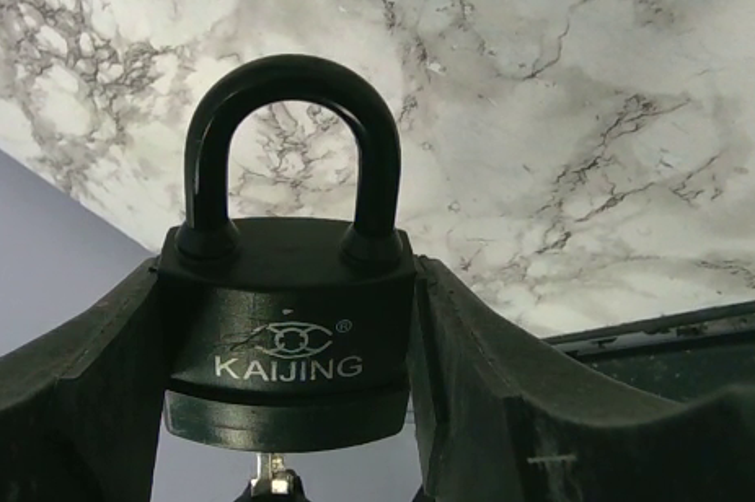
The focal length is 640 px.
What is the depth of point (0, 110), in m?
0.555
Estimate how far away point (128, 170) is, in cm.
51.9
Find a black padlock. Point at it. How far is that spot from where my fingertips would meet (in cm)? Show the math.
Where the fingertips would meet: pixel (302, 277), depth ~ 14.9 cm
Black padlock: pixel (287, 310), depth ~ 12.7 cm
Ahead = object depth - fingertip depth = 12.7 - 14.9 = -2.2 cm
Right of the fingertips ~ -0.2 cm
Down from the fingertips ~ 0.4 cm
Distance = sqrt(ahead**2 + right**2 + down**2) = sqrt((-2.2)**2 + (-0.2)**2 + 0.4**2) = 2.2 cm
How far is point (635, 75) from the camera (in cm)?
21.7
